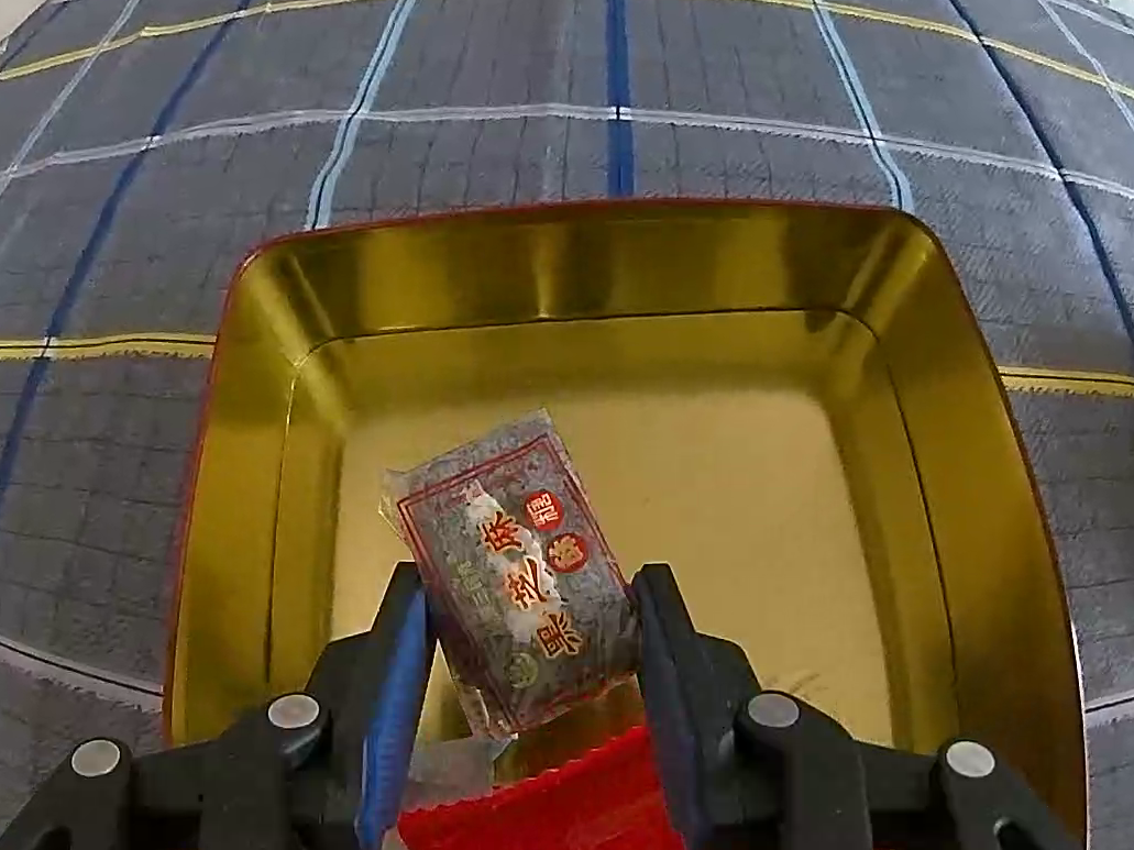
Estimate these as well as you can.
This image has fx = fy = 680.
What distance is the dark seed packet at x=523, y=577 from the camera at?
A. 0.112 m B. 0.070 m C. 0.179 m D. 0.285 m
A

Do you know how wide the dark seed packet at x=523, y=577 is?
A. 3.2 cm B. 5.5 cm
A

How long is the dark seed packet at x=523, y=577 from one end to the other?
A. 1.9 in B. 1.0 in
A

